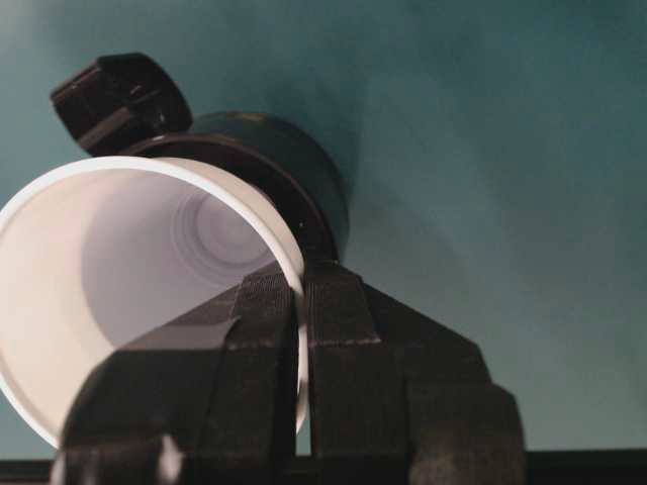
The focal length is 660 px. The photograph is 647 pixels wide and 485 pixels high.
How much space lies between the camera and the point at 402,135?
219 millimetres

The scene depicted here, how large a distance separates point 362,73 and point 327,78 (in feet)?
0.038

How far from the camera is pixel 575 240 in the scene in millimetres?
225

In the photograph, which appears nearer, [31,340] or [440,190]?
[31,340]

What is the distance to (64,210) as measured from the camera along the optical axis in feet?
0.508

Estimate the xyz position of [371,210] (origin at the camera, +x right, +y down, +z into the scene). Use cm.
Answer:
(1.8, -1.4, 22.8)

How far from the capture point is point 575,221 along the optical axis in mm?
223

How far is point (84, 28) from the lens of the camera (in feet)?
0.713

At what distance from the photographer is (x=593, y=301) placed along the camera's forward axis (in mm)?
231

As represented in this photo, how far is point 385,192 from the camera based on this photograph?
8.88 inches

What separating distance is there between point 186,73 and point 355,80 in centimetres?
5.6

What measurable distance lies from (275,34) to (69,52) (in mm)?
70

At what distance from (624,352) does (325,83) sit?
143 mm

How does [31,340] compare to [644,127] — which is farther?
[644,127]

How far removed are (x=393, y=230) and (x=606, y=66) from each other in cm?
8.5

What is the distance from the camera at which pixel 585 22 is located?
0.203 meters

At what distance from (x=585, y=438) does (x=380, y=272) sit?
0.102 m

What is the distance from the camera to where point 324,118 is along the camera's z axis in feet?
0.720

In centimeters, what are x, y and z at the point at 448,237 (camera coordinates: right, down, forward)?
(4.5, -0.5, 22.9)

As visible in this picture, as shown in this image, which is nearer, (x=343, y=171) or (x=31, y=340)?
(x=31, y=340)

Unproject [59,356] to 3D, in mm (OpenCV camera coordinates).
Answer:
(-63, 25, 160)
